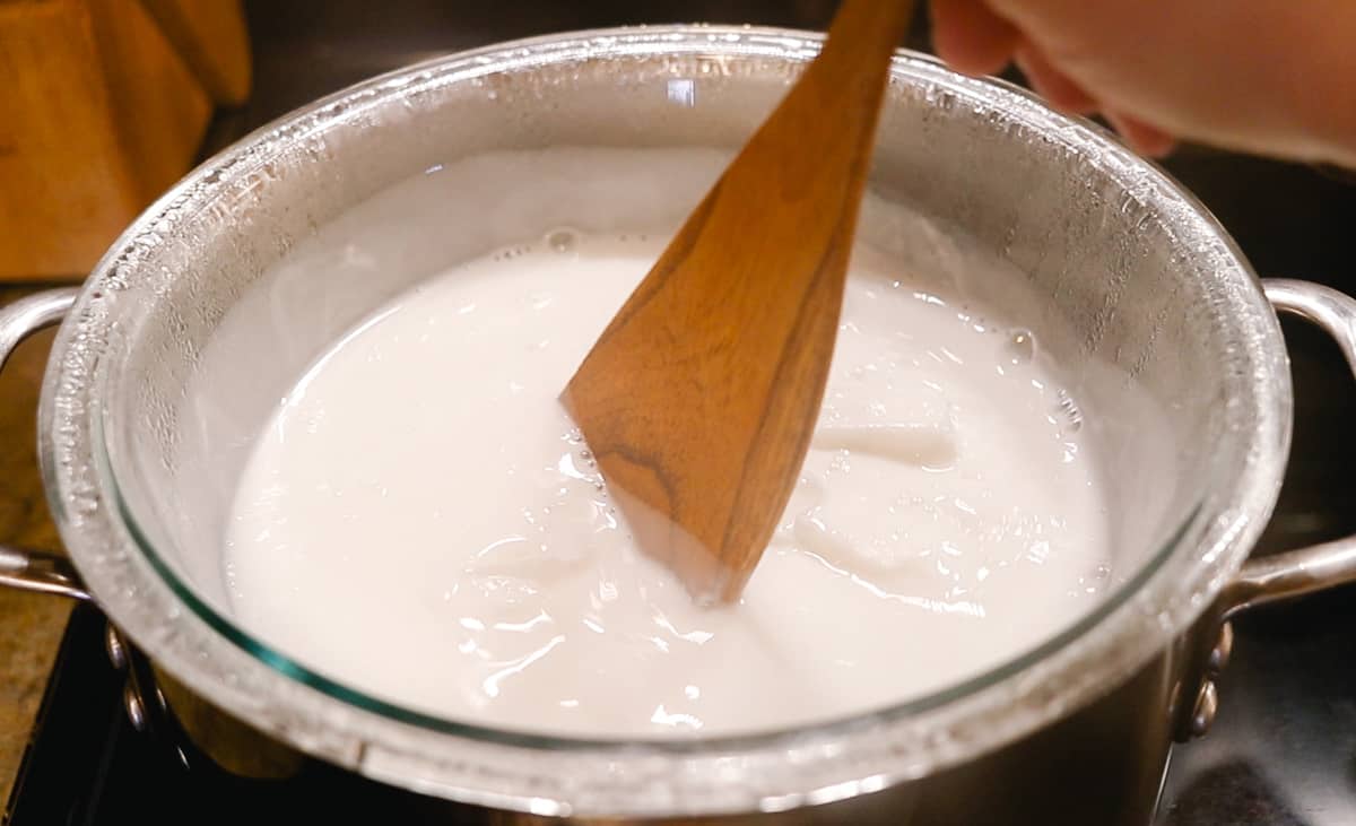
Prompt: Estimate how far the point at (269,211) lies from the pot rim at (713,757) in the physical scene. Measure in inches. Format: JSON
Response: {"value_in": 8.7}

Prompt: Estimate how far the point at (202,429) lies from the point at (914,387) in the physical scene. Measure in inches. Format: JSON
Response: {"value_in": 7.2}

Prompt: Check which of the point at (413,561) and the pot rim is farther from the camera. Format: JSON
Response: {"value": "point at (413,561)"}

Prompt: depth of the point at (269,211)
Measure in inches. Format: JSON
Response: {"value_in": 19.3}

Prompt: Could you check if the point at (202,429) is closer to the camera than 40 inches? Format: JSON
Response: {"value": true}

